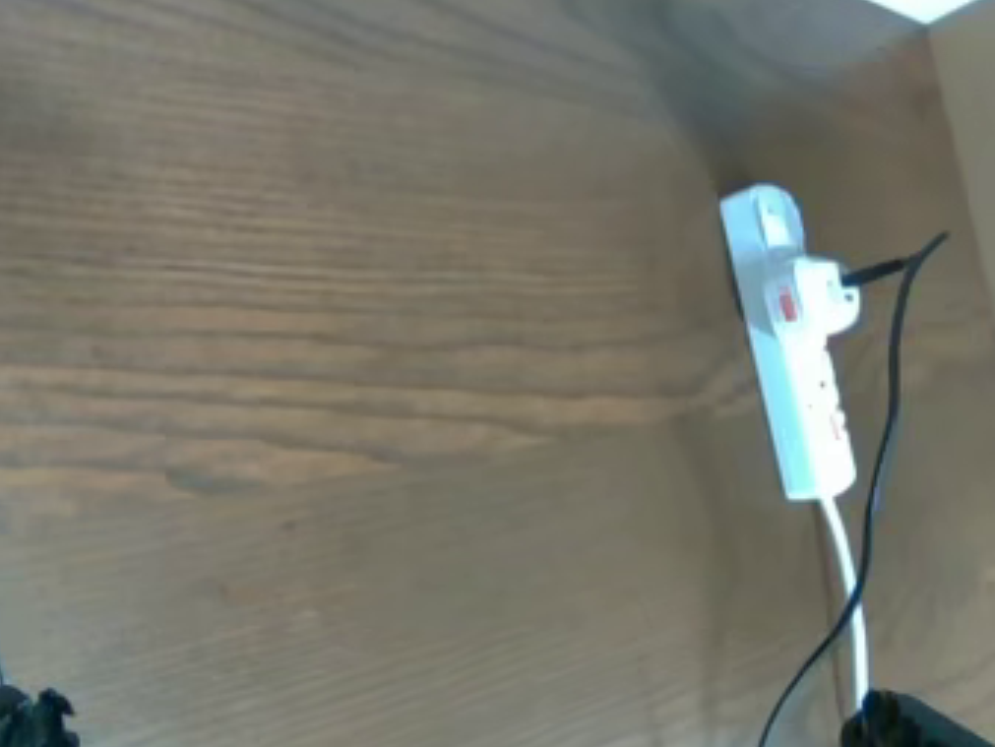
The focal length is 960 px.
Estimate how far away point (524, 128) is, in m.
0.53
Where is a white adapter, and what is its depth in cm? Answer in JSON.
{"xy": [798, 302], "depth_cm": 58.2}
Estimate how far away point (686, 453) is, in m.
0.56
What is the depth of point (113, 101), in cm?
37.1
